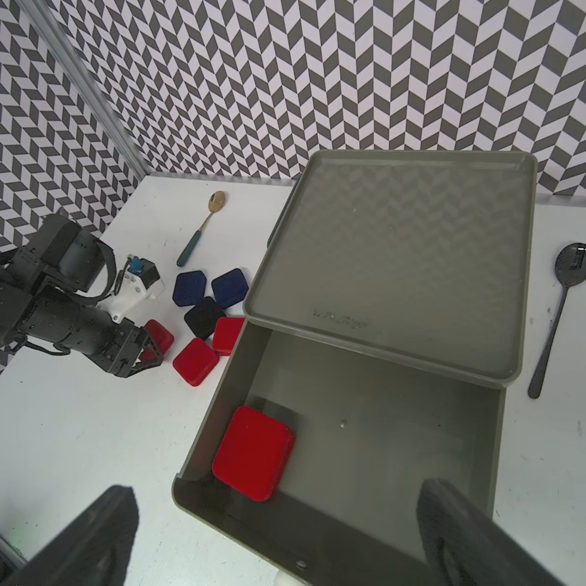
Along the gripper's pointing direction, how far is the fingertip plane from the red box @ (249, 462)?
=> 11.8 centimeters forward.
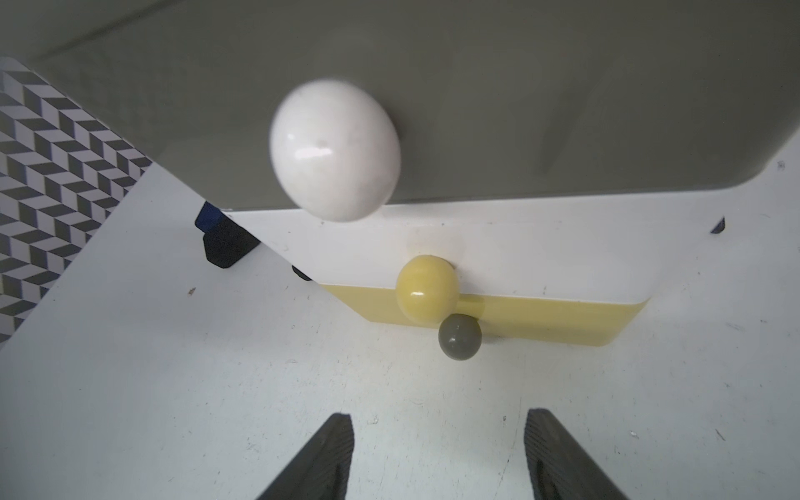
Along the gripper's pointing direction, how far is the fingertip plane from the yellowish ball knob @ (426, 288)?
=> 3.8 centimeters forward.
